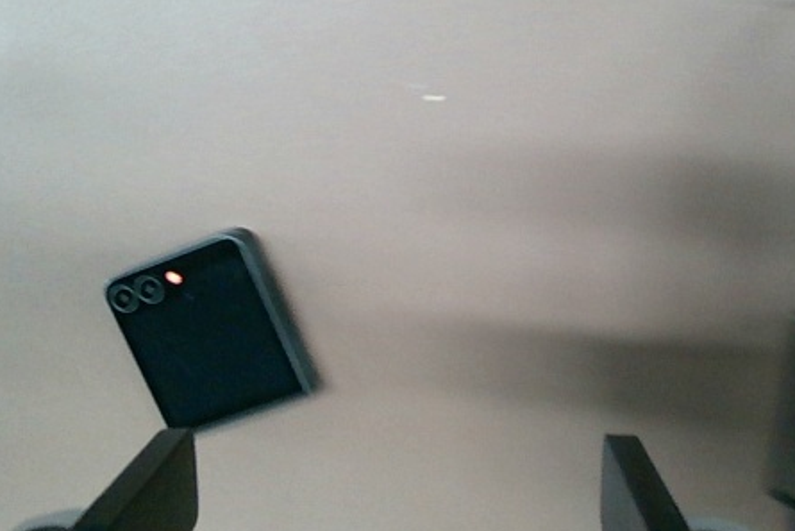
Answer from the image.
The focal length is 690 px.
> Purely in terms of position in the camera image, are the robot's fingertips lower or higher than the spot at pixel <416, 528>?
In the camera image, the robot's fingertips appear higher than the spot at pixel <416, 528>.
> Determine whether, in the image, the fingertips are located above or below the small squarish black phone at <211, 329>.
In the image, the fingertips are below the small squarish black phone at <211, 329>.
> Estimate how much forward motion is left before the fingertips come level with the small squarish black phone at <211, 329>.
About 5.7 in.
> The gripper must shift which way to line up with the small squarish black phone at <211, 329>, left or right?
Left for the small squarish black phone at <211, 329>.
